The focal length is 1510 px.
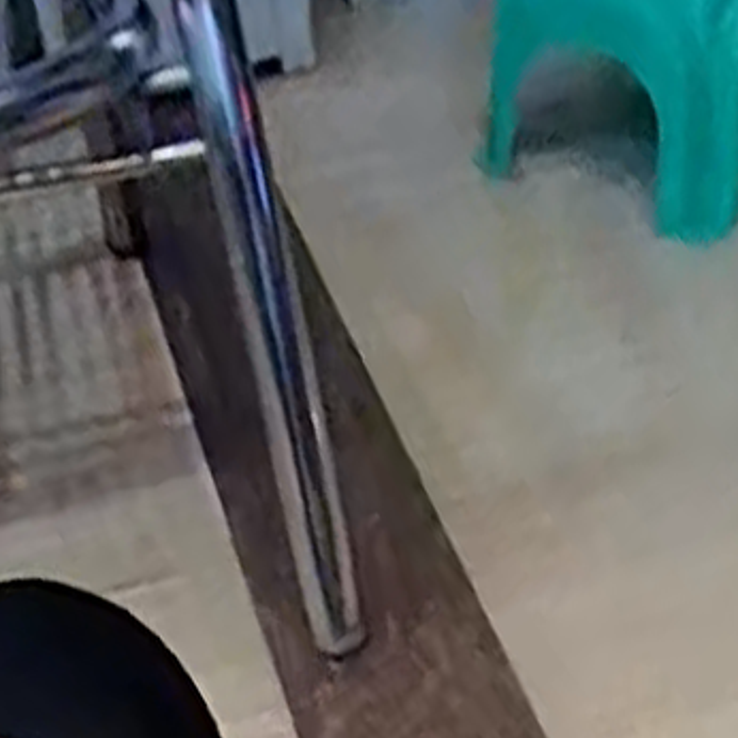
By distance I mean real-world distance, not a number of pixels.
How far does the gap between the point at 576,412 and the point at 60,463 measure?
42.1 cm

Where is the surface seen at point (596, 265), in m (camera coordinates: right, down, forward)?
(0.219, -0.100, 1.449)

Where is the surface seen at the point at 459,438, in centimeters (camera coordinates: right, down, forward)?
(7.6, 5.8, 126.3)

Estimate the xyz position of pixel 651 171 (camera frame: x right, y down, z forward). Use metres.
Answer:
(0.285, -0.199, 1.511)

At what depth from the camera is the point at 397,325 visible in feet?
4.72

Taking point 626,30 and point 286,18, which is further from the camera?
point 286,18

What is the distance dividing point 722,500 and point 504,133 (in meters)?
0.57

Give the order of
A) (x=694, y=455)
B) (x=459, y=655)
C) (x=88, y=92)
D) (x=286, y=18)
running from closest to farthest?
(x=88, y=92) < (x=459, y=655) < (x=694, y=455) < (x=286, y=18)

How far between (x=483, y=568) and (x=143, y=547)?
254mm

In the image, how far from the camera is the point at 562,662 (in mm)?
1101

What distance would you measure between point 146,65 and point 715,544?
0.55 metres

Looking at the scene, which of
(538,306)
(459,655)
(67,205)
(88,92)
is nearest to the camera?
(88,92)

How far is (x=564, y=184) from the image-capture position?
5.046 feet

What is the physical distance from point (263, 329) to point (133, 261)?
0.45m

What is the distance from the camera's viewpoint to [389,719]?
99.7 centimetres

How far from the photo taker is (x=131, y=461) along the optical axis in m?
1.20

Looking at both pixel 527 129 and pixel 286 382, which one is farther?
pixel 527 129

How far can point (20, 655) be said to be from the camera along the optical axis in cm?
40.5

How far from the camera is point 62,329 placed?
4.733ft

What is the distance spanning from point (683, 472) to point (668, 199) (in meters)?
0.39

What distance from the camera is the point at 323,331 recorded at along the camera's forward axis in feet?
4.43

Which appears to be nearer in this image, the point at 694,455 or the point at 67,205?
the point at 694,455

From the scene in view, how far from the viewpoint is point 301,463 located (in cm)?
105.7
